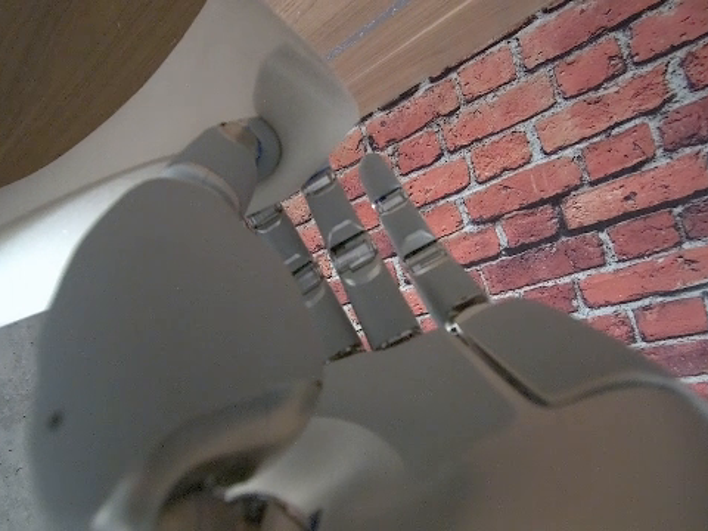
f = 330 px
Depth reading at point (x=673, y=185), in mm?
618 millimetres

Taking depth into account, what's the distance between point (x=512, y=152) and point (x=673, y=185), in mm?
232 millimetres

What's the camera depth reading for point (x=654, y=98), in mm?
612 millimetres

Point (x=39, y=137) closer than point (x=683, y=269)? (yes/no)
Yes

